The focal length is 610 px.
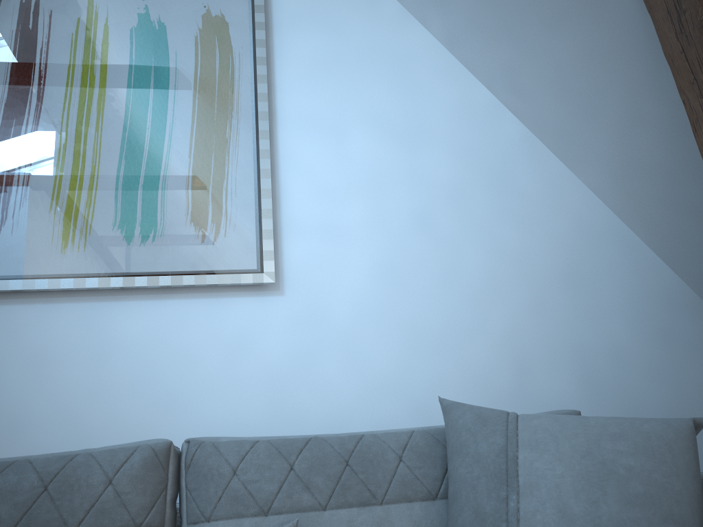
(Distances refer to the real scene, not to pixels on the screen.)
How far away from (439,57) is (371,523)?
176 centimetres

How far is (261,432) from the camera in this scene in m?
1.88

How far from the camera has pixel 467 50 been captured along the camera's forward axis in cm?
229

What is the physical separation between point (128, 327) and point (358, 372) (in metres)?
0.74

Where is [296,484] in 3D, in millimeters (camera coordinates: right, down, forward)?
(-113, 455, 1250)

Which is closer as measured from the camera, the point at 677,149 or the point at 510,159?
the point at 677,149

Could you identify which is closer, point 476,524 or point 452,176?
point 476,524

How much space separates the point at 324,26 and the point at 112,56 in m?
0.77

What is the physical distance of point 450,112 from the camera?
2297 millimetres

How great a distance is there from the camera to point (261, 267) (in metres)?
1.98

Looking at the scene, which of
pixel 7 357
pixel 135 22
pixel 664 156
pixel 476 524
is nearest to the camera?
pixel 476 524

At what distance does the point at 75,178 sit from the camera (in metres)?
1.95

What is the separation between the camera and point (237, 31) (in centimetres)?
219

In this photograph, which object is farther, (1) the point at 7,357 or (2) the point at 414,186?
(2) the point at 414,186

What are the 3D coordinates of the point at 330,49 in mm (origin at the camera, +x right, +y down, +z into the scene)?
(-78, -801, 2280)

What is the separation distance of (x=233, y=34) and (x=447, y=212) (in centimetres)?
100

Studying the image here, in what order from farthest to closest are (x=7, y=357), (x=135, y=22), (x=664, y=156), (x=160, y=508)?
(x=135, y=22), (x=664, y=156), (x=7, y=357), (x=160, y=508)

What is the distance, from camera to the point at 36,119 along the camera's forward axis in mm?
1983

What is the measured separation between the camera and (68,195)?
76.2 inches

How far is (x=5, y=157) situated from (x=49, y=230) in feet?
0.93

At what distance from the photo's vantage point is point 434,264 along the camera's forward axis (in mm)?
2125

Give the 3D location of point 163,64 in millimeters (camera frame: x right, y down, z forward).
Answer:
(-654, -692, 2111)

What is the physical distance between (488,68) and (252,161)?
95 centimetres
